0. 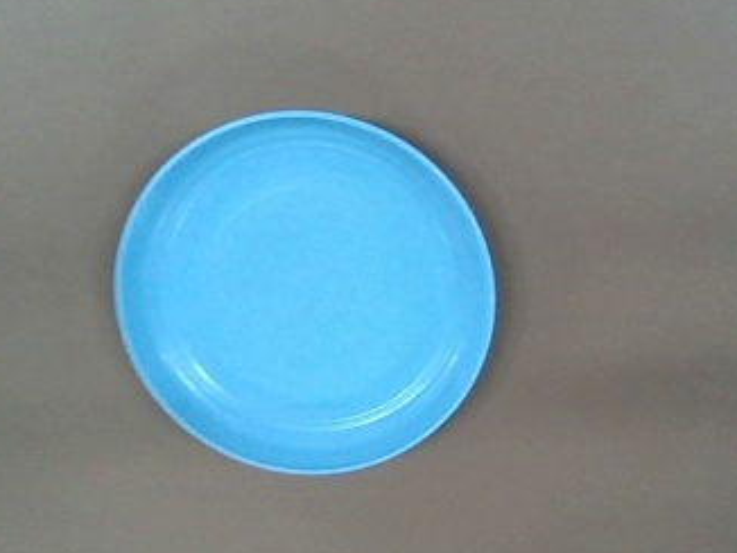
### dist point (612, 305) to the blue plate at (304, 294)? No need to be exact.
Roughly 0.17 meters.

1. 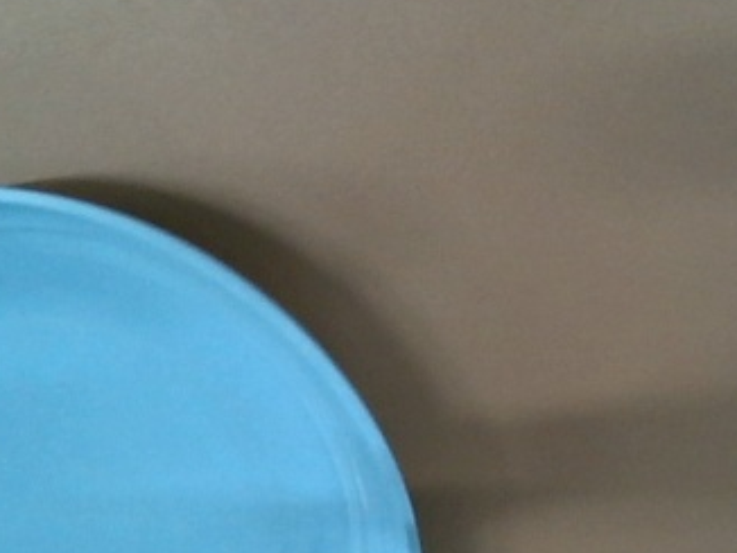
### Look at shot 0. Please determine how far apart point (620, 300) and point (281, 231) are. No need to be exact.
Roughly 0.19 meters.

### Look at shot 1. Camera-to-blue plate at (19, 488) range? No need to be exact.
Roughly 0.24 meters.

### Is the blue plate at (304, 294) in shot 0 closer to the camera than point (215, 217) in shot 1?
No.

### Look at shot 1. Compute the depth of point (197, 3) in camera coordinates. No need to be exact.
Roughly 0.20 meters.

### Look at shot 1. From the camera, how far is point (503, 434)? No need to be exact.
Roughly 0.22 meters.

